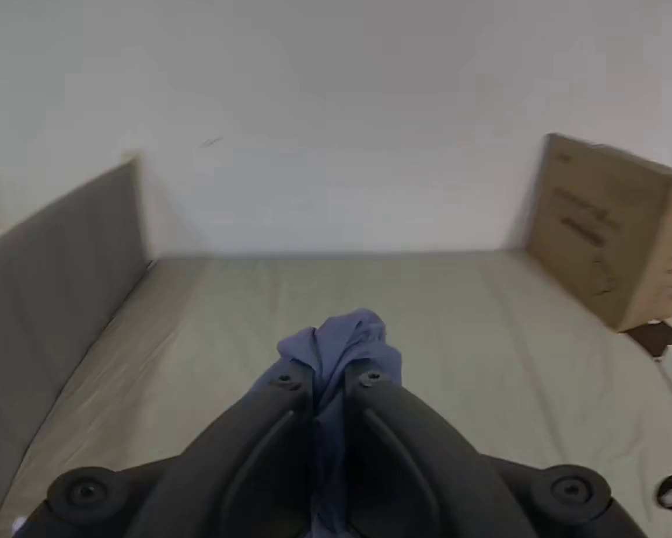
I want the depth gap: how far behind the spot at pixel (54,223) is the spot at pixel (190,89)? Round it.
about 32 cm
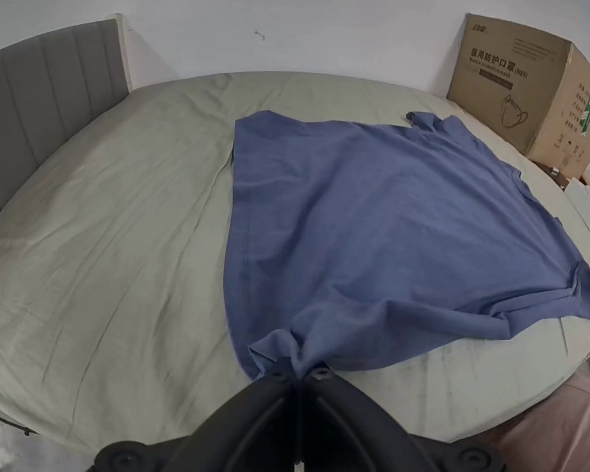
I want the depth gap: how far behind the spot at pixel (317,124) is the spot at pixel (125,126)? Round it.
about 7 cm
